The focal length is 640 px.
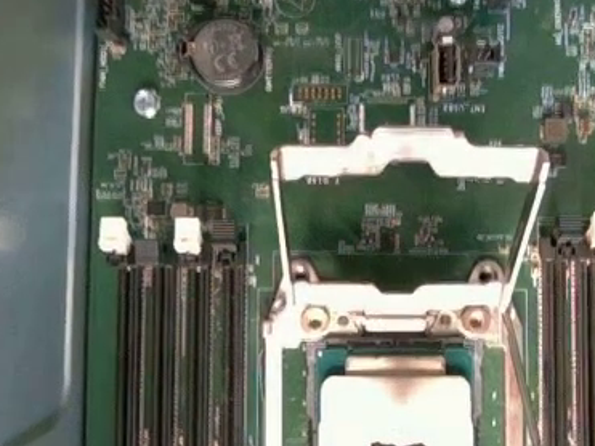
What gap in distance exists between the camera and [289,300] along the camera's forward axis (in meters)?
0.177

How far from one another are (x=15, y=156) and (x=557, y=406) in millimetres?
161

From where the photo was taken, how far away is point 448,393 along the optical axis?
0.579 feet

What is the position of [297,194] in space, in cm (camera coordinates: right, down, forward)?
(0.0, -0.8, 19.1)

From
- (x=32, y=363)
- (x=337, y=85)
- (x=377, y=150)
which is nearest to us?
(x=377, y=150)

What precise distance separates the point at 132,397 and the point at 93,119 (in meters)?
0.083

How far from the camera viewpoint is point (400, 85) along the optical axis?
190 mm

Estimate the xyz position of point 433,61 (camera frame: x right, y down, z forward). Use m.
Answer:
(0.040, -0.047, 0.180)

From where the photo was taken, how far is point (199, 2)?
0.642 ft

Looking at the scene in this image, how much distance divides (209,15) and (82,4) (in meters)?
0.037

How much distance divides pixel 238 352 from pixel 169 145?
0.213 feet

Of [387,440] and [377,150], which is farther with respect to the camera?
[387,440]

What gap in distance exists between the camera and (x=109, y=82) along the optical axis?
0.197 metres

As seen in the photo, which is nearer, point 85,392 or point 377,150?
point 377,150

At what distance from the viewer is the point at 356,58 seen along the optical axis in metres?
0.191

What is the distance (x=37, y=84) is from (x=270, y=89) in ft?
0.208

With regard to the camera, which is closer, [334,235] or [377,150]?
[377,150]

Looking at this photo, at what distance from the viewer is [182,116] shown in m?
0.195

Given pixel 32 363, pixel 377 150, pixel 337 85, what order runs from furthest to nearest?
pixel 337 85
pixel 32 363
pixel 377 150

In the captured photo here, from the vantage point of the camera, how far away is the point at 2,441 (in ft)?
0.512

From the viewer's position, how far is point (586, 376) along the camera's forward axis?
178 mm

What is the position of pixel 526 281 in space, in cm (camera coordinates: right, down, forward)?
(6.8, 1.7, 18.4)

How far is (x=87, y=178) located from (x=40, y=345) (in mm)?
51
